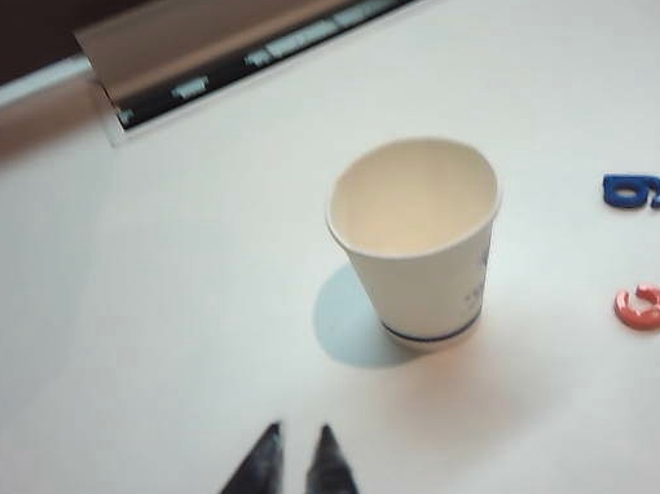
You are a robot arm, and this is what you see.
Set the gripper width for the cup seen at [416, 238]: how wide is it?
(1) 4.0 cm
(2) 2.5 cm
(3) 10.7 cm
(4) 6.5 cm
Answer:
4
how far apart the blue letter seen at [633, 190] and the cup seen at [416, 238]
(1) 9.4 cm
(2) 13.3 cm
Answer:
2
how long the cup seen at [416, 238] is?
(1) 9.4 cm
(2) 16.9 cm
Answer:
1
